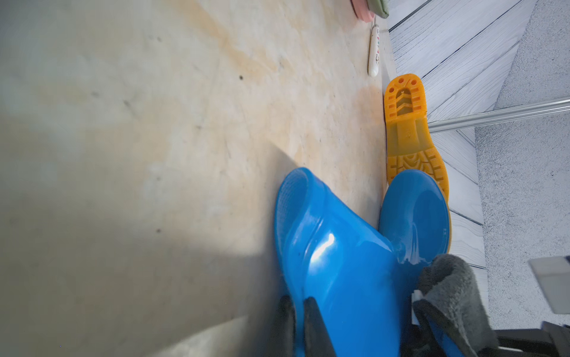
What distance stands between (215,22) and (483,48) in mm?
704

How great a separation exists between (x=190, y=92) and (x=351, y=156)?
0.534ft

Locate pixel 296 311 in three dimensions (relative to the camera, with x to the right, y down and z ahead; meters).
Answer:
(0.003, 0.047, 0.080)

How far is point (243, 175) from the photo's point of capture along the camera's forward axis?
81 millimetres

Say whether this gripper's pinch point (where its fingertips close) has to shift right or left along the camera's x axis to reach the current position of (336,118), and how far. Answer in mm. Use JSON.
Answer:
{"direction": "right", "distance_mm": 40}

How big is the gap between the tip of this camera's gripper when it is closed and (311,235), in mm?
30

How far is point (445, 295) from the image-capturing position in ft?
0.504

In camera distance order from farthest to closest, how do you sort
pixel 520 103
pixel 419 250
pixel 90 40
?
pixel 520 103
pixel 419 250
pixel 90 40

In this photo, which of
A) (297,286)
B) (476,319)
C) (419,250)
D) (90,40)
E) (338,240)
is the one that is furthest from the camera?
(419,250)

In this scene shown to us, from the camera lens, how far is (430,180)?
0.825 feet

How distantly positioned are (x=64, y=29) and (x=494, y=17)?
69.3 centimetres

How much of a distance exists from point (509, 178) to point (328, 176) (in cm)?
83.7

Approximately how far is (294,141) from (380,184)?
235 millimetres

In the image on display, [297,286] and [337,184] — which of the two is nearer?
[297,286]

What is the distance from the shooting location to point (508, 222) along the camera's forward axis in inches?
24.37

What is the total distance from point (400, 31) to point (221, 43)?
536 mm

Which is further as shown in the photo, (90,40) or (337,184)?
(337,184)

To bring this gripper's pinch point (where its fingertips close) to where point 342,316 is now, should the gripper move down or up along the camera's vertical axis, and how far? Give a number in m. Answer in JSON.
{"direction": "down", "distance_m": 0.021}

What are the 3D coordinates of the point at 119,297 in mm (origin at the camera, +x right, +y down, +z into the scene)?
(-42, 25, 49)

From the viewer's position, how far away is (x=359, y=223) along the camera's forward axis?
0.436 ft

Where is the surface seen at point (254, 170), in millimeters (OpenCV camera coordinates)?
(-15, -6, 86)

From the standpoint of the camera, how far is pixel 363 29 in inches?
9.78

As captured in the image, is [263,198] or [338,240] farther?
[338,240]

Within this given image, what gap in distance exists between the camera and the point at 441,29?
44.5cm

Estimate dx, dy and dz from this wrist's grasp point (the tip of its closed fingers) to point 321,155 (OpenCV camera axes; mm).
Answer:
(23, -71, 49)

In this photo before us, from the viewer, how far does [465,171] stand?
2.281ft

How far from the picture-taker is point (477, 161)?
0.704m
